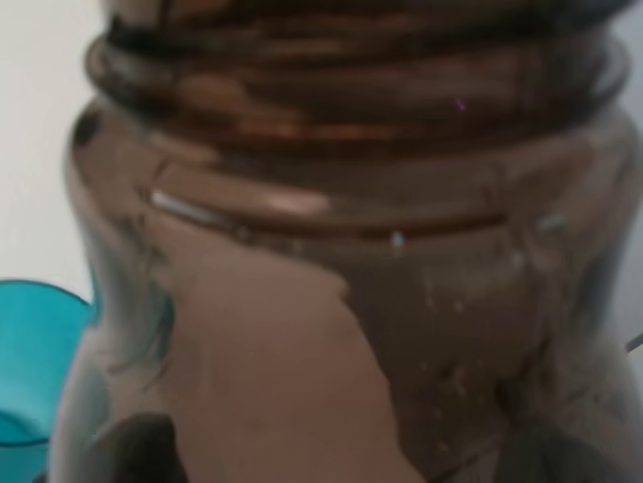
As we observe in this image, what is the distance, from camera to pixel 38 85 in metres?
0.45

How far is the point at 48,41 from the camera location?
0.49 m

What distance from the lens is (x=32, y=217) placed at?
380 millimetres

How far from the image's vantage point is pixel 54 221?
0.39 m

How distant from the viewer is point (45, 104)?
0.45m

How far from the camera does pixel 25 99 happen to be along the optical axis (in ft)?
1.44

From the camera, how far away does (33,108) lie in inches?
17.20

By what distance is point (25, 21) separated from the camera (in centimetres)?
48.8

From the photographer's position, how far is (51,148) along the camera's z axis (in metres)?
0.42
